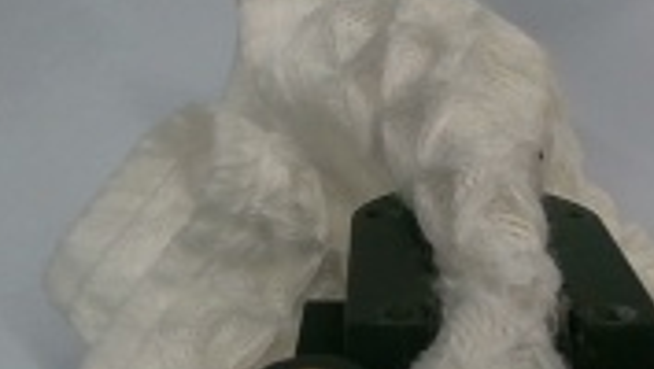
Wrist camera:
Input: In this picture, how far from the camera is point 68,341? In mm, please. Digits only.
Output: 115
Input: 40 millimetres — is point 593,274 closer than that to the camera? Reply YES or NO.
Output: NO.
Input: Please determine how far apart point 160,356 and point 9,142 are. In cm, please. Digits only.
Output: 7.4
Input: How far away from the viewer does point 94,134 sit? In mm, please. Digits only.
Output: 155
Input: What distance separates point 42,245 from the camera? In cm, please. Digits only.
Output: 14.1
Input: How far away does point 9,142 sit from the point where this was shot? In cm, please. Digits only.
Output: 15.5
